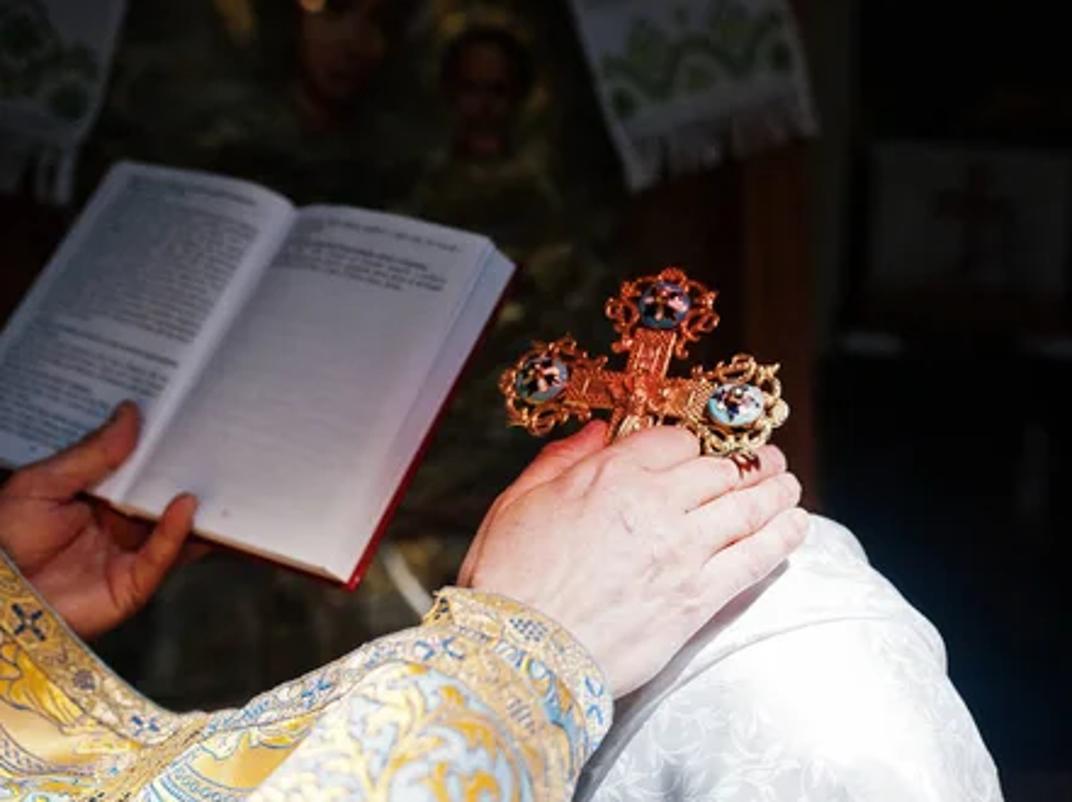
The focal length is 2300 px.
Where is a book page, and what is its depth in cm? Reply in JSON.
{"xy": [314, 382], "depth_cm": 116.1}
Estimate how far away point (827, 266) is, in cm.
160.2
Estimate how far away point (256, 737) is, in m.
0.928
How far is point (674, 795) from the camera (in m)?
0.953
